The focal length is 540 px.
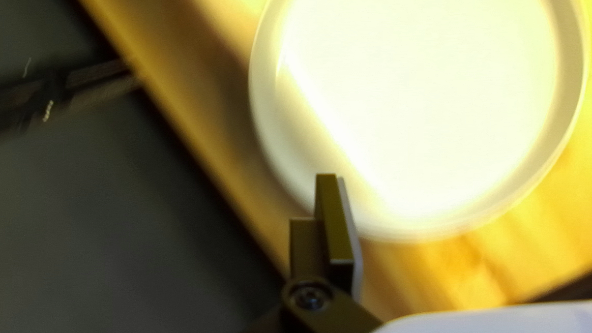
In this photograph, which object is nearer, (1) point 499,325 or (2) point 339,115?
(1) point 499,325

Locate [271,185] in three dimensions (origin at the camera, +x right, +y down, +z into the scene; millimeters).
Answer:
(-22, 17, 488)

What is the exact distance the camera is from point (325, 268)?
0.110 meters

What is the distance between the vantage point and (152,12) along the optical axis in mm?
461

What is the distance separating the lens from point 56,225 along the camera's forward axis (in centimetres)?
47.4

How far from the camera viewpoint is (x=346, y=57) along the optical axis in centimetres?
44.2

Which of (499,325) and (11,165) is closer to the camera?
(499,325)

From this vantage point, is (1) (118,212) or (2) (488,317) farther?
(1) (118,212)

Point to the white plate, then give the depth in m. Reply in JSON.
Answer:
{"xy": [421, 68], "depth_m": 0.435}

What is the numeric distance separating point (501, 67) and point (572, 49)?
0.160ft

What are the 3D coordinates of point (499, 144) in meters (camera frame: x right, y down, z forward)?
(0.163, -0.017, 0.442)

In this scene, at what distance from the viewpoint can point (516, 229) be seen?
46.7 centimetres

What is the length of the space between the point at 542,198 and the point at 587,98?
3.36 inches

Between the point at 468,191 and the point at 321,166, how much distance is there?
0.125m

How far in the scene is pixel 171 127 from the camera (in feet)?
1.747

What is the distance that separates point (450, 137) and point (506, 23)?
3.70 inches

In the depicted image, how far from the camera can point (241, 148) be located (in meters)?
0.483

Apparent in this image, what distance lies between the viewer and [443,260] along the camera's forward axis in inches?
19.29
